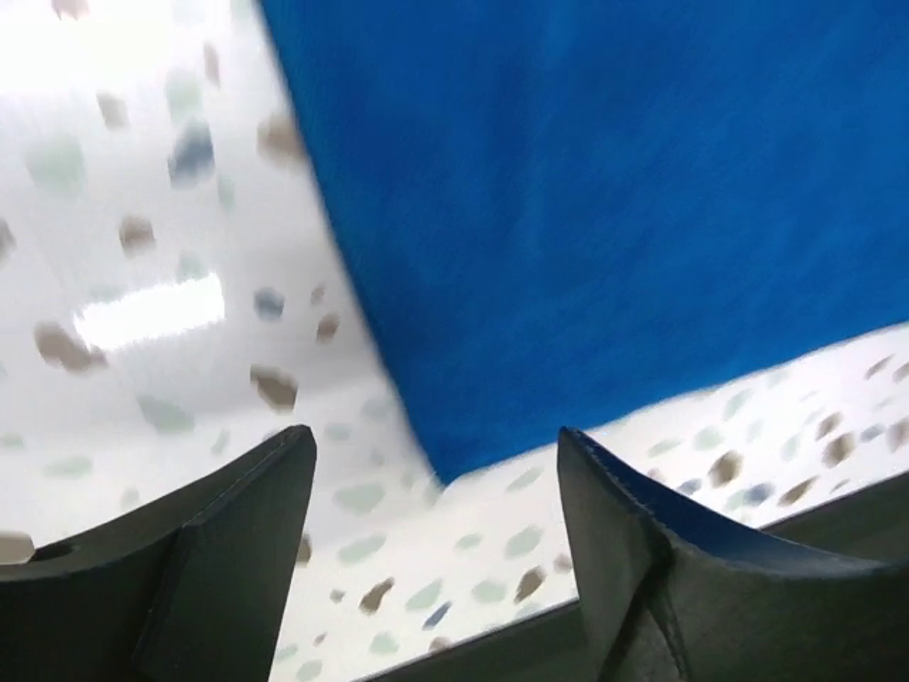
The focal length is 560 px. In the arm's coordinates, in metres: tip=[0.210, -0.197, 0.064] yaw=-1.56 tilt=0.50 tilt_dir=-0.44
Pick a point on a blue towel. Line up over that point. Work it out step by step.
Blue towel: pixel (607, 206)
Spot straight below the gripper: (402, 355)
Error right in the image ≈ 0.073 m
Error up in the image ≈ 0.050 m
Image right, in the arm's axes = (cos(yaw), sin(yaw)) = (cos(-1.56), sin(-1.56)) = (0.011, -1.000)
Image up, in the arm's axes = (-sin(yaw), cos(yaw)) = (1.000, 0.011)
Move = error right × image right + error up × image up = 0.073 × (0.011, -1.000) + 0.050 × (1.000, 0.011) = (0.051, -0.072) m
New position = tip + move = (0.210, -0.197) + (0.051, -0.072) = (0.261, -0.269) m
Length of the move = √(0.051² + (-0.072)²) = 0.088 m
Already lined up (within 0.02 m)? 0.088 ≥ 0.02, so no
